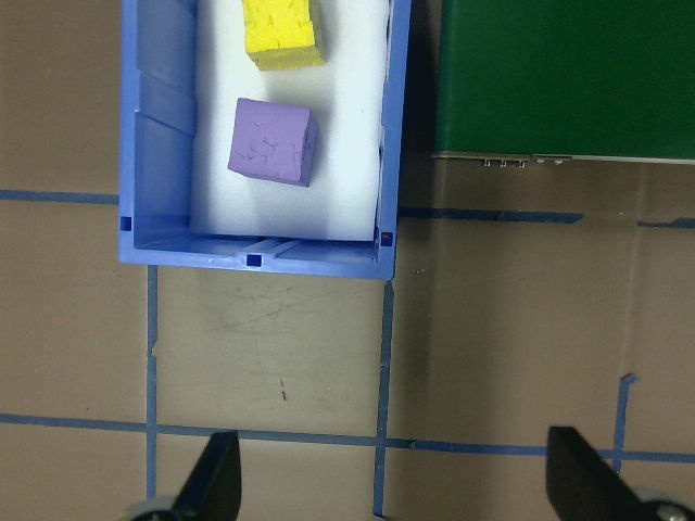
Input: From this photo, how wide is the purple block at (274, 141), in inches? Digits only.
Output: 2.8
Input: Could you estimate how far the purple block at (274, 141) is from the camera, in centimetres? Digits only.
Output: 43.1
